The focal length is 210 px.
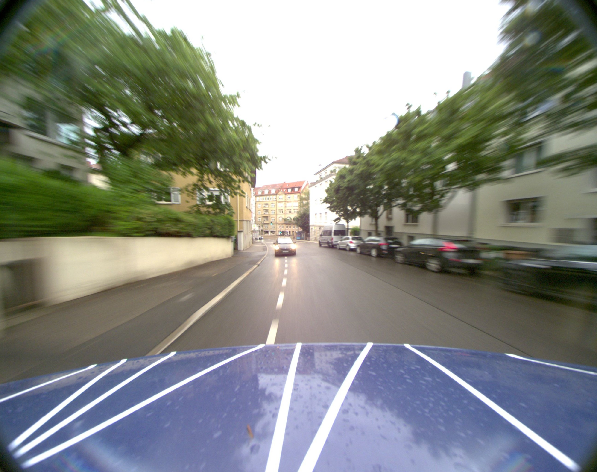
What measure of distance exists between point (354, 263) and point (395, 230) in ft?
46.4

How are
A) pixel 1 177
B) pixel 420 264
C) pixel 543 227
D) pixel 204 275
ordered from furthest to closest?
pixel 543 227 > pixel 420 264 > pixel 204 275 > pixel 1 177

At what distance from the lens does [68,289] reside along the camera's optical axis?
451 cm

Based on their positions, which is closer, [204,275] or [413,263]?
[204,275]

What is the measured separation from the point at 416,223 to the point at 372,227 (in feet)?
25.7

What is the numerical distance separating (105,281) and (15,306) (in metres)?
1.48

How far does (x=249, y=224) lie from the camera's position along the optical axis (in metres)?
25.9

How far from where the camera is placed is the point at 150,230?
6.70 metres

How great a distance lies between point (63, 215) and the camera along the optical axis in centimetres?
560

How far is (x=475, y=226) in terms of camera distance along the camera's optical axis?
14.4m

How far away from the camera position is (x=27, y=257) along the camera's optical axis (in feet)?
16.3

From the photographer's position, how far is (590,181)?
869 centimetres

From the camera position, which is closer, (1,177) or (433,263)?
(1,177)

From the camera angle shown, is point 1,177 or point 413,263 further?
point 413,263

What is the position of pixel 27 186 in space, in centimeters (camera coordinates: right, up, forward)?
(-637, 122, 490)

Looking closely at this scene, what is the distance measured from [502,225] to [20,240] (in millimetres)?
20286

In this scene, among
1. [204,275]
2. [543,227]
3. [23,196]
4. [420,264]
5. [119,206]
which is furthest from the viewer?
[543,227]

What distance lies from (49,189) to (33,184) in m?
0.45

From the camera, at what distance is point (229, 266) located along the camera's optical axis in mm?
11004

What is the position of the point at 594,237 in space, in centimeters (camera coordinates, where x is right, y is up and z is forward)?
(1231, 1, 876)

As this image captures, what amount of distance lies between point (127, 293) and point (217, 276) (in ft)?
9.80

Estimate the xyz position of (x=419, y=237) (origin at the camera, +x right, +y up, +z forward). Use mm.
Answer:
(11308, 41, 19709)

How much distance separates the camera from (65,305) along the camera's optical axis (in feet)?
14.7
